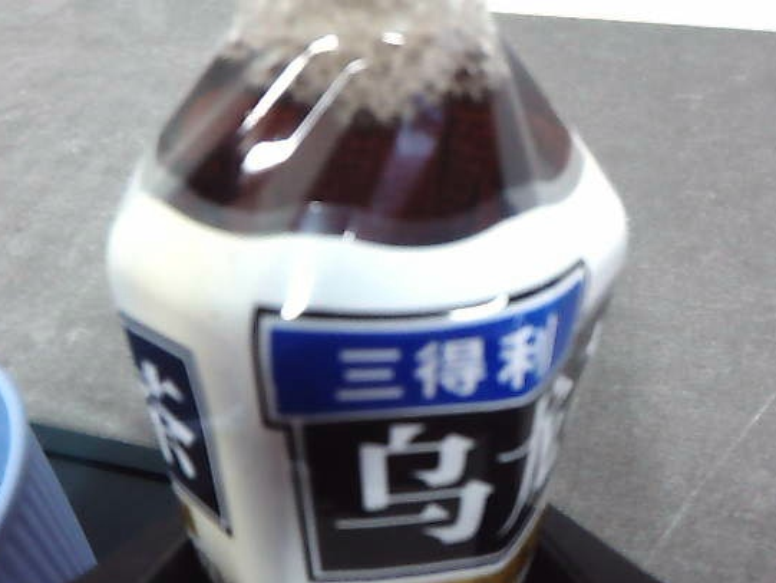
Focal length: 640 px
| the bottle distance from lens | 5.7cm. |
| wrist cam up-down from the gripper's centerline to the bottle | Up: 6.0cm. |
